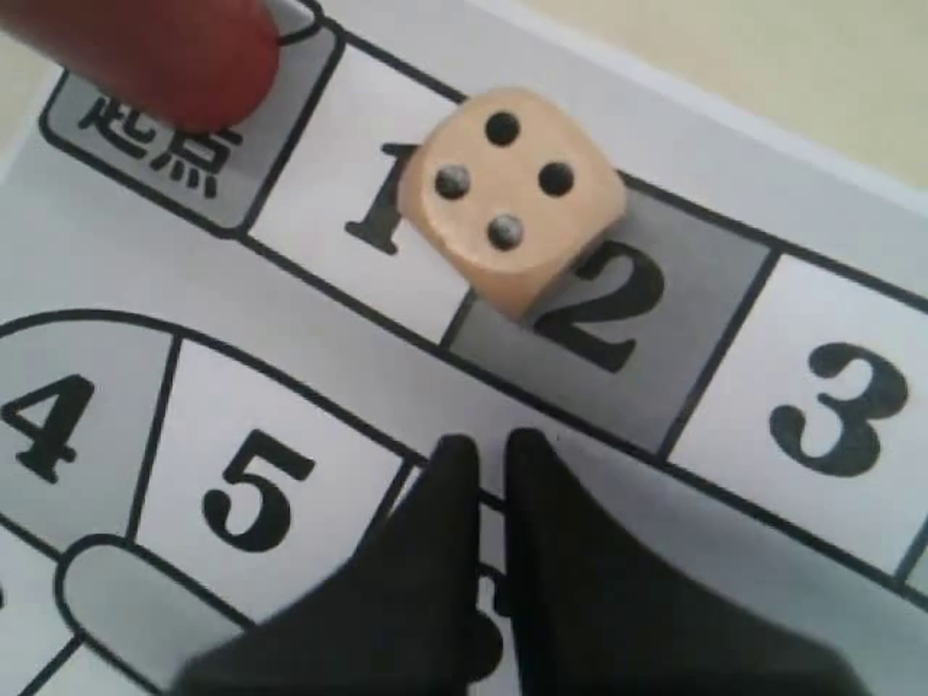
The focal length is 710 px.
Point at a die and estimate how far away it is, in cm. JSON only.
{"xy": [511, 196], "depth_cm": 11.2}
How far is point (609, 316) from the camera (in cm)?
13.7
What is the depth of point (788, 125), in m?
0.134
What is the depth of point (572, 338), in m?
0.138
